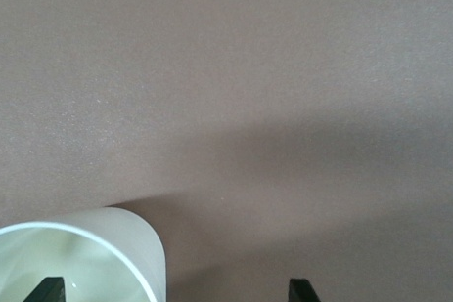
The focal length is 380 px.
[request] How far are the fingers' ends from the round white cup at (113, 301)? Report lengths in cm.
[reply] 5.3 cm
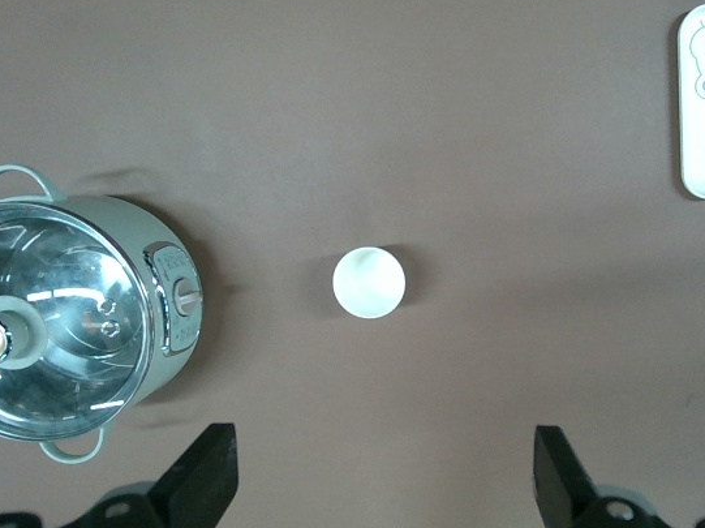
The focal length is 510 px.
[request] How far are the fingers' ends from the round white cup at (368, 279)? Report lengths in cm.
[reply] 44.8 cm
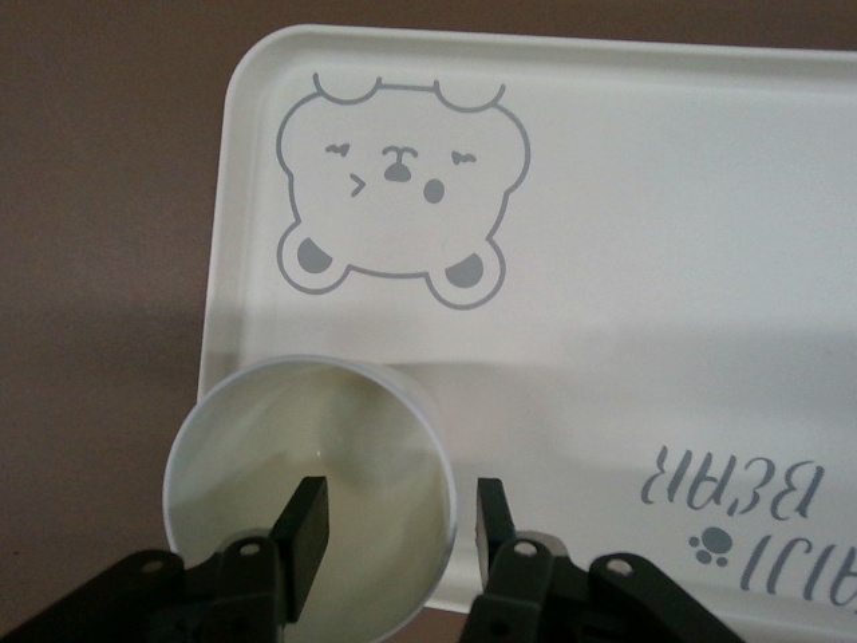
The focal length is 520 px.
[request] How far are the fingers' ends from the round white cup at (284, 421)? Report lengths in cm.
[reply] 5.8 cm
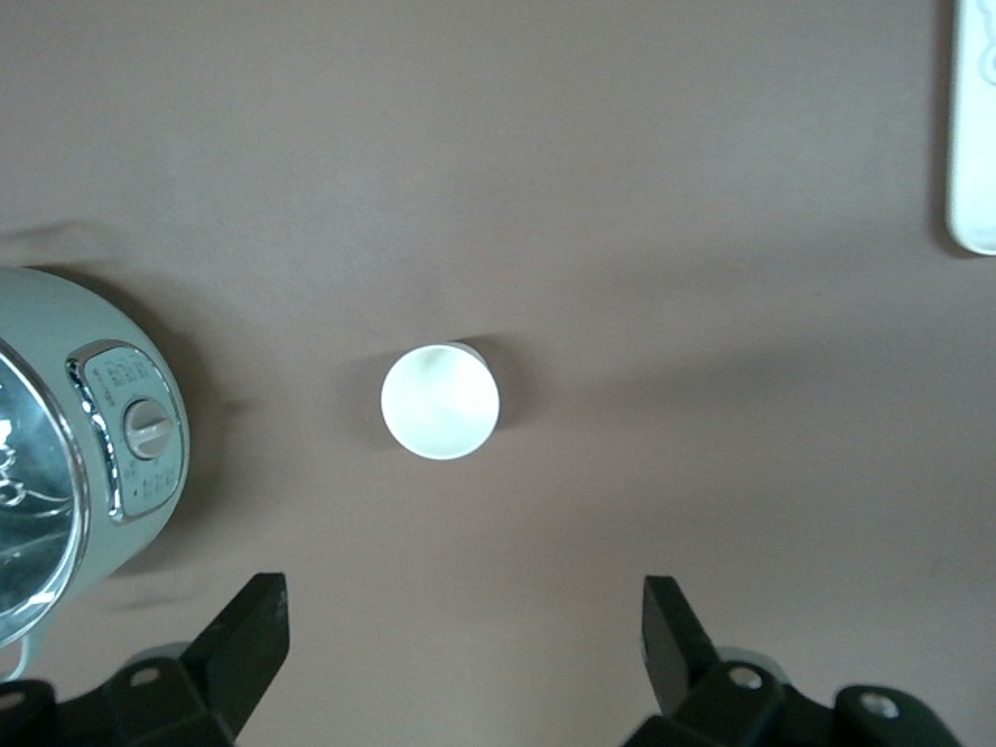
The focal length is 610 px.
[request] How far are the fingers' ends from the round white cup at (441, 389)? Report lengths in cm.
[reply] 32.0 cm
